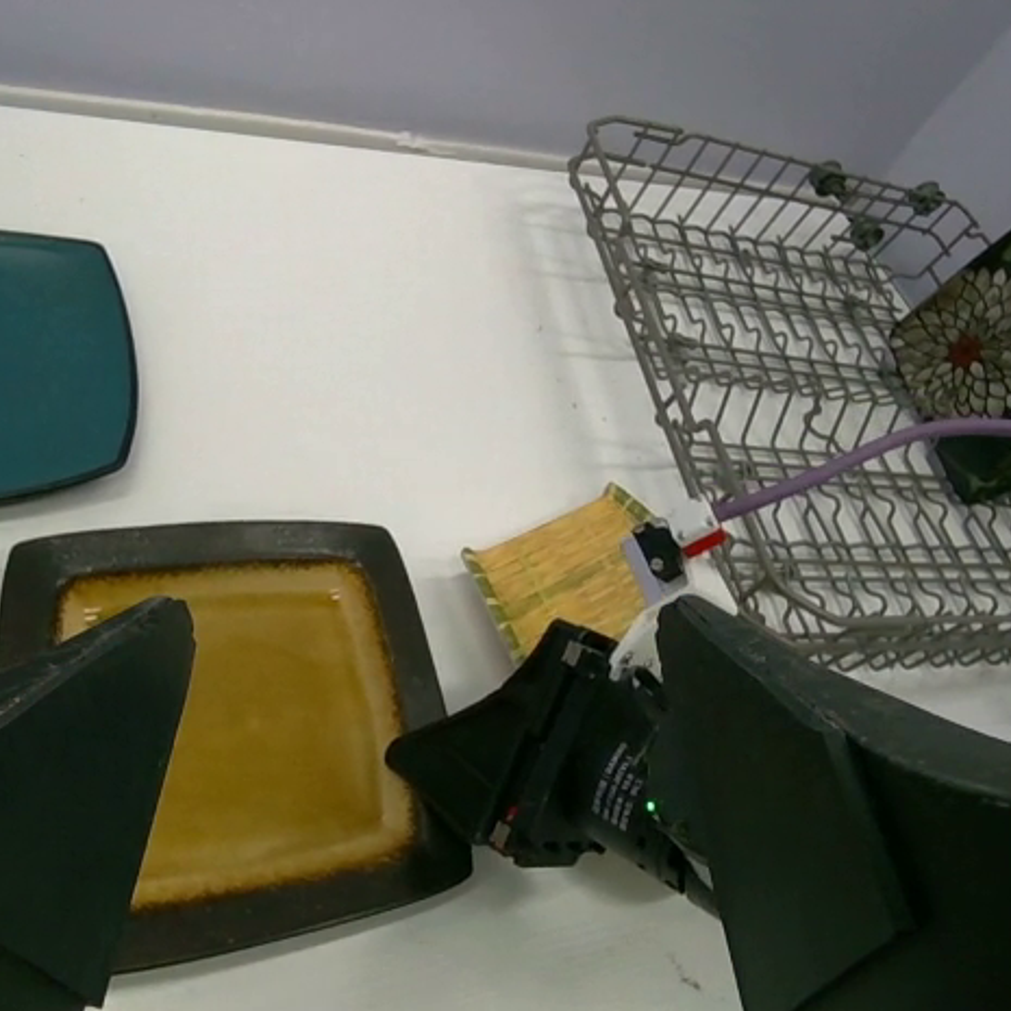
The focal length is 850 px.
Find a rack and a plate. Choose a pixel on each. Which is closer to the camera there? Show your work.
Rack: at (764, 272), depth ≈ 78.2 cm
Plate: at (290, 833), depth ≈ 38.1 cm
Compare the depths: 38.1 < 78.2
Closer: plate
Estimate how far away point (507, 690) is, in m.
0.36
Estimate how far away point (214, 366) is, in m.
0.51
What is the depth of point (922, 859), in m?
0.07
